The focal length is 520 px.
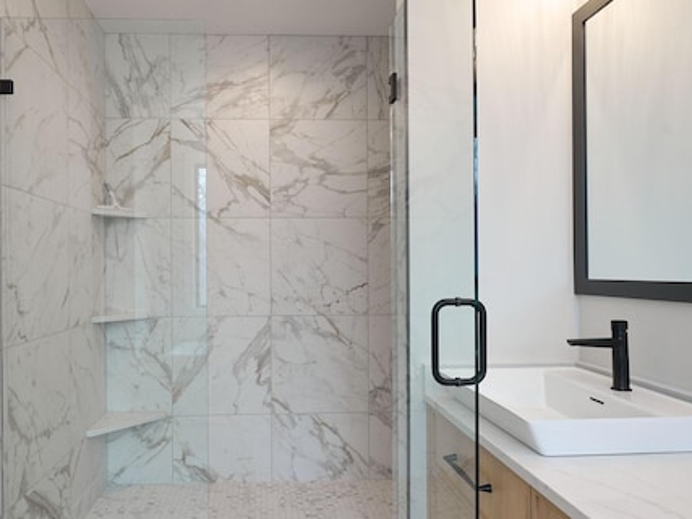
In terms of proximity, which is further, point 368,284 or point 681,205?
point 368,284

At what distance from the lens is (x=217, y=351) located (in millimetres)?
3061

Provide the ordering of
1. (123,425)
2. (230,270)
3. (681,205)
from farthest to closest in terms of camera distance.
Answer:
(230,270) > (123,425) > (681,205)

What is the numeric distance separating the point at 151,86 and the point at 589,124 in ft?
5.21

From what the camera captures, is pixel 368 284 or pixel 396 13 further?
pixel 368 284

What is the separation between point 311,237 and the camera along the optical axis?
3.15 m

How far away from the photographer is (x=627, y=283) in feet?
6.01

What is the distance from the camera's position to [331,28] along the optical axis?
307 centimetres

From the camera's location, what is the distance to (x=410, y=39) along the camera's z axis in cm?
191

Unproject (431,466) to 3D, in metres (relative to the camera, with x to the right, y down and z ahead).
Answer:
(0.26, 0.65, 1.67)

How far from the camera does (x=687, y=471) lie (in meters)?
1.24

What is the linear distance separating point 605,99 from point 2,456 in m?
2.43

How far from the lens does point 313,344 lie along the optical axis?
10.3ft

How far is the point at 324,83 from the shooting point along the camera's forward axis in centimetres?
317

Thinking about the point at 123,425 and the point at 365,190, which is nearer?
the point at 123,425

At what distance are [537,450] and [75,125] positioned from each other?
1887 millimetres

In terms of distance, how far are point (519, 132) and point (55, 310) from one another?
6.27ft

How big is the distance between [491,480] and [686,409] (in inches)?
20.7

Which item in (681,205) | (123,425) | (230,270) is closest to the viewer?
(681,205)

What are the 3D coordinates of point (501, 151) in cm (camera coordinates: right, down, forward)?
(58, -41, 206)

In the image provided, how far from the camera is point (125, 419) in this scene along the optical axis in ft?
6.37

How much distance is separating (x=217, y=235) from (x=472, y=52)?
6.84ft

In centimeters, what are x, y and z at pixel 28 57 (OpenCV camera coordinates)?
(-118, -75, 182)
